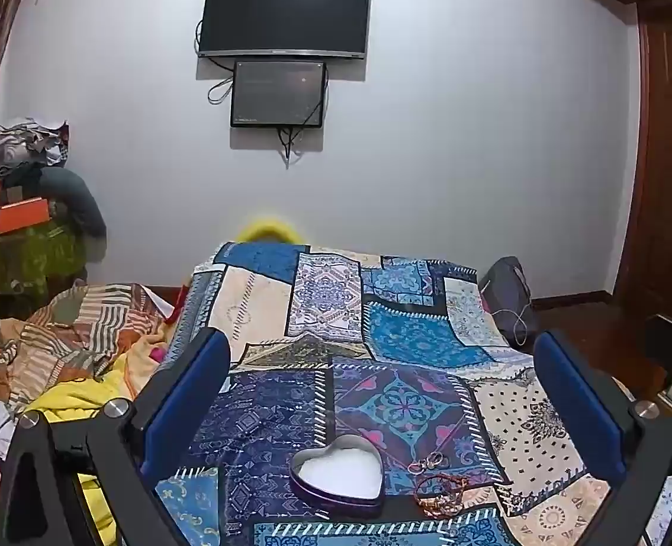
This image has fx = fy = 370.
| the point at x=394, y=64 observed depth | 1.43 m |
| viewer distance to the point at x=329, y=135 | 1.53 m |
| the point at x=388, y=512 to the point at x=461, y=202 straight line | 1.60 m |
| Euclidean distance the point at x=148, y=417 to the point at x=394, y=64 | 1.69 m |
